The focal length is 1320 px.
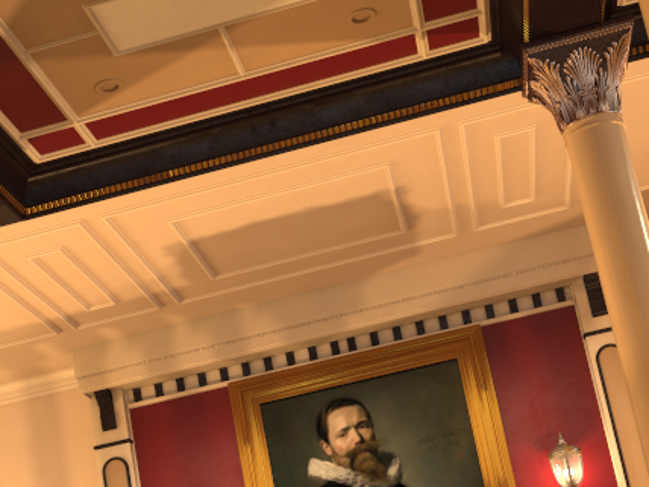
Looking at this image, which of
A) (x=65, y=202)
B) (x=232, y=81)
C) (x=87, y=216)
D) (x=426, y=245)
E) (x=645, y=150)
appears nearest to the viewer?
(x=232, y=81)

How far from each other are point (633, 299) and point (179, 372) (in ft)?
20.6

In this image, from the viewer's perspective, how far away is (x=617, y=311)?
25.4ft

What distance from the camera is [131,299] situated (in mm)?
12081

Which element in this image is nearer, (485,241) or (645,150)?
(645,150)

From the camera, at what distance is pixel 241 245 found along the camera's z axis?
1139cm

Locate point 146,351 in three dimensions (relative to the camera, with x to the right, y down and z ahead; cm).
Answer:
(-173, 106, 1292)

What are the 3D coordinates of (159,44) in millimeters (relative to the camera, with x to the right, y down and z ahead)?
(-981, -1153, 7927)

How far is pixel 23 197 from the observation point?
8993mm

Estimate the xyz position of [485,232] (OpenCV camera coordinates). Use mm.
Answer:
(1489, -80, 12316)

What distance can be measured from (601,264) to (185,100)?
9.29ft

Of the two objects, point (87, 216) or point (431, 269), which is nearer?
point (87, 216)

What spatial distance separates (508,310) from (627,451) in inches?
70.7

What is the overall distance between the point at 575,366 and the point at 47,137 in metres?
6.05

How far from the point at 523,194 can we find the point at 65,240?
13.0ft

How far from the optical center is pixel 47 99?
8.23 meters

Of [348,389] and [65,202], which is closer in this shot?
[65,202]

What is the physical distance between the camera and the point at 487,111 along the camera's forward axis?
392 inches

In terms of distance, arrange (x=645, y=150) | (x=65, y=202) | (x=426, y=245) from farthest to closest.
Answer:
(x=426, y=245), (x=645, y=150), (x=65, y=202)

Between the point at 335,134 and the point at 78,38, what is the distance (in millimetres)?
1970

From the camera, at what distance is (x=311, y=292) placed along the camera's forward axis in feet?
42.2

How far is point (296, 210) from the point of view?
1092 cm

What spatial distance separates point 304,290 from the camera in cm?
1279
